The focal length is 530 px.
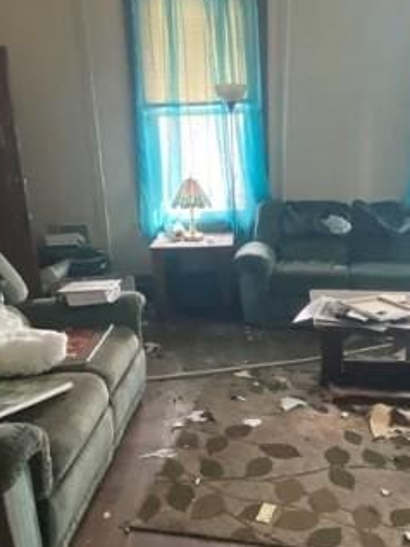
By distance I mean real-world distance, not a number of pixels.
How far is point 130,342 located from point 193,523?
3.21ft

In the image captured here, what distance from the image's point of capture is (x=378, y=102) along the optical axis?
14.0ft

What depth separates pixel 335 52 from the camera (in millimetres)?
4202

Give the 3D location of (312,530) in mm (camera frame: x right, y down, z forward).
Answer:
(389, 924, 1865)

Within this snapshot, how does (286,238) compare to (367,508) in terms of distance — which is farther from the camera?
(286,238)

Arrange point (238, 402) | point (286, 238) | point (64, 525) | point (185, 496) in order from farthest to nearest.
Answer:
point (286, 238) → point (238, 402) → point (185, 496) → point (64, 525)

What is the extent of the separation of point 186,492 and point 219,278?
7.18 feet

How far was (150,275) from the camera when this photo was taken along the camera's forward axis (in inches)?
178

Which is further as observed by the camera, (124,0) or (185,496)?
(124,0)

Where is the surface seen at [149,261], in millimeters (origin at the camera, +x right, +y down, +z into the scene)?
(-462, -89, 4555)

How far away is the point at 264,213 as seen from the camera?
4.13 metres

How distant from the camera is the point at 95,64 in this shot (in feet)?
13.9

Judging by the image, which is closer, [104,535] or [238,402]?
[104,535]

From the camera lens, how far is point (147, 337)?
12.4ft

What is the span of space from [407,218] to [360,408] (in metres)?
1.88

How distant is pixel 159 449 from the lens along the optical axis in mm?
2415

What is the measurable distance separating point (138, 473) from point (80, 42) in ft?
10.9

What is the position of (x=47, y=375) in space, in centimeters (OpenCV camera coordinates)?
(-65, 43, 226)

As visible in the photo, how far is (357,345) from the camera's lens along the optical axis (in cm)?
338

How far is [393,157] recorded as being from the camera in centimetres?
435

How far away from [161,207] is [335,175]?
1.46 metres

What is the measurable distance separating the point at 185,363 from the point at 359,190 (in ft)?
7.17

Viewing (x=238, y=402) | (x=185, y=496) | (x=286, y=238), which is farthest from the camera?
(x=286, y=238)
